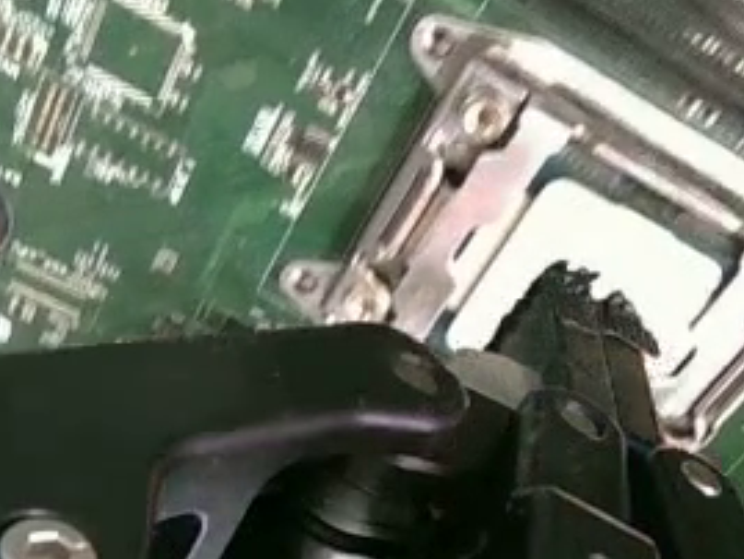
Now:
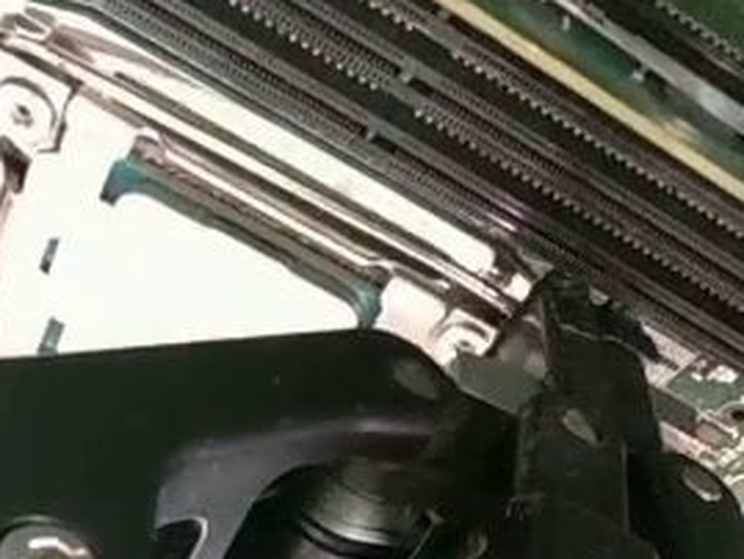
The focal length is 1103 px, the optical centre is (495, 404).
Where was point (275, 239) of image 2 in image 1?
[666, 213]
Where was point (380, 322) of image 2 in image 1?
[733, 282]
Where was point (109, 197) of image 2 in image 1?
[533, 189]
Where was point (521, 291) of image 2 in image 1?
out of view
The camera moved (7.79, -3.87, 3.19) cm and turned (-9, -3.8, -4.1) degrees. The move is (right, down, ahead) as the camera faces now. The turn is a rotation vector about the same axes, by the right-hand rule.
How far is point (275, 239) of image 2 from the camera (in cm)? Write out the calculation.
In image 1: (666, 213)
Lens distortion: small
Corrected for the turn = (666, 213) rotated by (9, 3.8, 4.1) degrees = (771, 41)
Disparity in x = 771 - 275 = 496 px
Pixels from centre = 771 - 495 = 276 px
Depth = (focal length * move right - pixels from centre * move ahead) / disparity = (1103 * 7.79 - 276 * 3.19) / 496 = (8592.37 - 880.44) / 496 = 7711.93 / 496 = 15.5 cm
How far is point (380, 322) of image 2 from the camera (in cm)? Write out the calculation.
In image 1: (733, 282)
Lens distortion: small
Corrected for the turn = (733, 282) rotated by (9, 3.8, 4.1) degrees = (834, 120)
Disparity in x = 834 - 380 = 454 px
Pixels from centre = 834 - 495 = 339 px
Depth = (focal length * move right - pixels from centre * move ahead) / disparity = (1103 * 7.79 - 339 * 3.19) / 454 = (8592.37 - 1081.41) / 454 = 7510.96 / 454 = 16.5 cm
